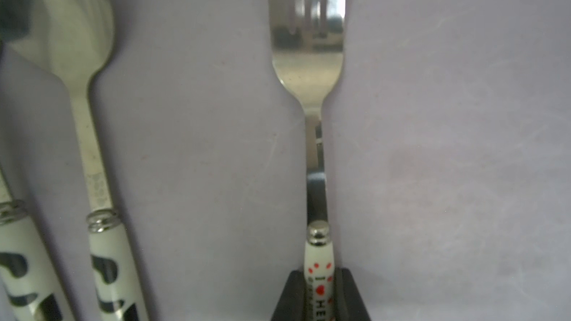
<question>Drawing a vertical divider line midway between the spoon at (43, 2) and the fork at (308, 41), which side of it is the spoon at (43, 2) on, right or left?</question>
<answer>left</answer>
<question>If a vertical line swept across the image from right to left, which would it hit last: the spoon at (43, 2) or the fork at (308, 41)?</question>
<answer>the spoon</answer>
